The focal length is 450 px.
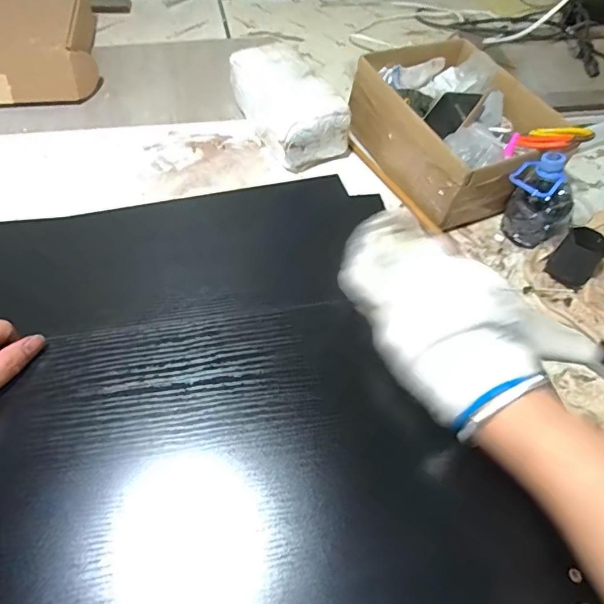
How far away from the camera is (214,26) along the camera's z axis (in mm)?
1071

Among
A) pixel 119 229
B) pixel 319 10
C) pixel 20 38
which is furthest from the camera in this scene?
pixel 319 10

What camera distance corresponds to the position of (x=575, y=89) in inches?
35.02

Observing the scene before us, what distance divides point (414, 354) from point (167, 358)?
0.51 meters

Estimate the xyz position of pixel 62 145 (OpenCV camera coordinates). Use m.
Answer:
(-0.427, -0.279, 0.805)

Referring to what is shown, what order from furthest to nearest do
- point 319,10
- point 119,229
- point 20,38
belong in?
point 319,10, point 20,38, point 119,229

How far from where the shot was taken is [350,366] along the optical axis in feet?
2.40

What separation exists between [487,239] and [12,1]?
967 millimetres

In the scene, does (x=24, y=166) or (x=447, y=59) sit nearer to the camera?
(x=24, y=166)

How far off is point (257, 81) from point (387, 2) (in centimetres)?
65.3

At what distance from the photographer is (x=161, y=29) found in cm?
105.4

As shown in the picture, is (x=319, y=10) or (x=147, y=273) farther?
(x=319, y=10)

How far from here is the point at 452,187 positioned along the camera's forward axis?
66.4cm

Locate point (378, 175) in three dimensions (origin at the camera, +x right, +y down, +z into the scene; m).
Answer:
(0.138, -0.227, 0.807)

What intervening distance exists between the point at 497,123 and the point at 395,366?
67.4 cm

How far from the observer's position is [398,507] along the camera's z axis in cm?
67.5

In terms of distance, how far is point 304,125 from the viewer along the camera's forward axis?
702mm

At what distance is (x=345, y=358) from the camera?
28.96 inches

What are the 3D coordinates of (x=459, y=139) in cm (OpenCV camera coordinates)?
(23.3, -24.0, 66.7)

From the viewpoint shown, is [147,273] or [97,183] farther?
[97,183]

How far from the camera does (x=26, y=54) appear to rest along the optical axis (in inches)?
32.37

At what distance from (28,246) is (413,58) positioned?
0.72 m

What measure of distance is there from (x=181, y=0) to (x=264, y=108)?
61.2cm
